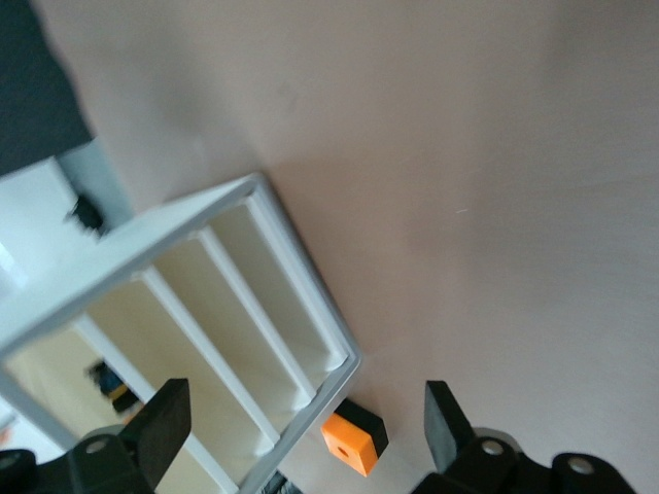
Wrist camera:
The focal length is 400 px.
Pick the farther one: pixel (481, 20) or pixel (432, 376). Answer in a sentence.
For pixel (481, 20) versus pixel (432, 376), the deeper object is pixel (432, 376).

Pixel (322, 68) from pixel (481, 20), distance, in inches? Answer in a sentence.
The Euclidean distance from pixel (322, 68) to pixel (481, 20) measures 5 in.

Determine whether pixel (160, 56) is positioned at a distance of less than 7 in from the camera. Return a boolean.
false

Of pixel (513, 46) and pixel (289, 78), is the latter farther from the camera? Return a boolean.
true

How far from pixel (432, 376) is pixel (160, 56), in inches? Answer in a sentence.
Going straight from pixel (160, 56) to pixel (432, 376) covers 19 in.

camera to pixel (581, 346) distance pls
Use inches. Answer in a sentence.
The z-distance from the camera to pixel (581, 346) is 12 in.

